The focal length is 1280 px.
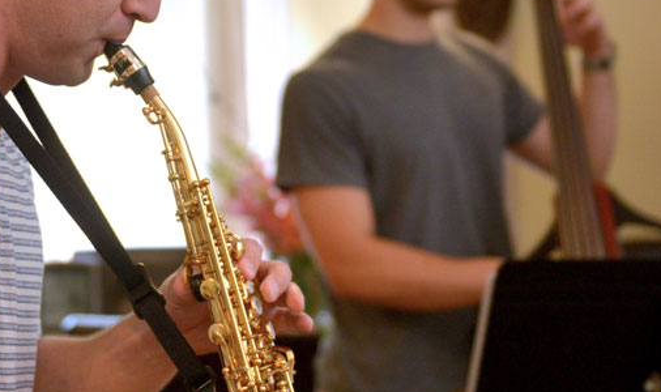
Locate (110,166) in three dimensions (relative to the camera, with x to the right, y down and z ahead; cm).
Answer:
(-89, -12, 513)

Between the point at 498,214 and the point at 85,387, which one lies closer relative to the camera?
the point at 85,387

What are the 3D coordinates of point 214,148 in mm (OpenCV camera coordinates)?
(-470, -194, 5170)

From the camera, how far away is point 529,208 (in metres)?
5.53

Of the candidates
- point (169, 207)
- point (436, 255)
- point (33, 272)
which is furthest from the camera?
point (169, 207)

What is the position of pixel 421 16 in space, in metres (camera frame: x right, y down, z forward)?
(0.19, -0.37, 2.68)

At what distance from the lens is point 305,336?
110 inches

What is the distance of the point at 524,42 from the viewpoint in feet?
17.9

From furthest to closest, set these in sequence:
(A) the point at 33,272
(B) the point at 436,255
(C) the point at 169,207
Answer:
(C) the point at 169,207 > (B) the point at 436,255 > (A) the point at 33,272

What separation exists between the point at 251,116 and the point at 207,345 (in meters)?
3.75

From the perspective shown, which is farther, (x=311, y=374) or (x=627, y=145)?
(x=627, y=145)

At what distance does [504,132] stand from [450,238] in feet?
1.12

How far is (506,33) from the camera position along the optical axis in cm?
532

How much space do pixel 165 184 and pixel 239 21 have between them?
0.73m

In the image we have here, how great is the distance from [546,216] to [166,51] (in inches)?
69.5

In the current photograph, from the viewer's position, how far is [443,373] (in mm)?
2531

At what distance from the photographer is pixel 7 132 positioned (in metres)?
1.27

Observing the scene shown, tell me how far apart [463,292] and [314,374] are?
50cm

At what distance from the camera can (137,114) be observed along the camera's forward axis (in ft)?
16.6

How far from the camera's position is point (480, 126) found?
8.70ft

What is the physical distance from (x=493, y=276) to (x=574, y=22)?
2.94ft

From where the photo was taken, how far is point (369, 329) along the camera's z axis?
2541mm

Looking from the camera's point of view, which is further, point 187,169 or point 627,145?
point 627,145
